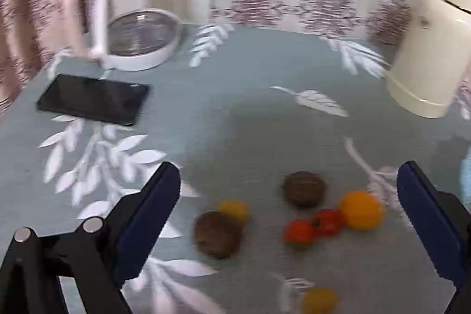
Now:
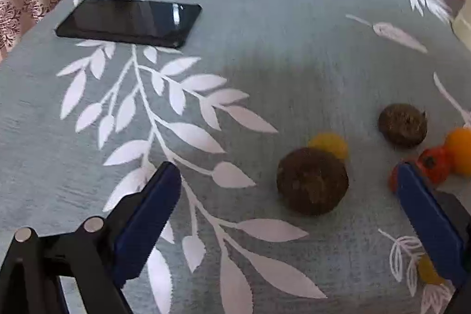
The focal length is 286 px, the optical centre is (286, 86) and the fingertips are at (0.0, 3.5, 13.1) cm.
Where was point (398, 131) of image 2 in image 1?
[294, 197]
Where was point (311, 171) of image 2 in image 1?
[216, 229]
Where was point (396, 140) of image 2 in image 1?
[295, 203]
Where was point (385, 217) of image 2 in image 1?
[279, 263]
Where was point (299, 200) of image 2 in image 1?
[207, 248]
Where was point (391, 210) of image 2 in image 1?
[285, 258]
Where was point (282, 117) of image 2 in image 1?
[205, 184]
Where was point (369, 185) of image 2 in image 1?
[268, 238]
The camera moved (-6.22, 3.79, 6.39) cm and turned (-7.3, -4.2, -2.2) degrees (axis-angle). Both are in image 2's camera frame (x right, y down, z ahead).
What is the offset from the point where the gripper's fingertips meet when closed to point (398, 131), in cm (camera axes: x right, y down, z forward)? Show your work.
Same point in image 1: (294, 197)
Lens distortion: too large to triangulate
Estimated depth ~ 21.0 cm
Right of the camera ~ 8.8 cm
Down from the camera ~ 3.5 cm
Offset = (right, down, depth) - fingertips = (8.8, 3.5, 21.0) - (0.0, 3.5, 13.1) = (8.8, 0.0, 7.9) cm
Between the fingers? no
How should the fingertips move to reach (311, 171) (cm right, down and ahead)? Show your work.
Same point in image 1: (216, 229)
Lens distortion: too large to triangulate
Estimated depth ~ 16.2 cm
Right of the camera ~ 1.5 cm
Down from the camera ~ 5.0 cm
Offset = (right, down, depth) - fingertips = (1.5, 5.0, 16.2) - (0.0, 3.5, 13.1) = (1.5, 1.5, 3.1) cm
Between the fingers? no
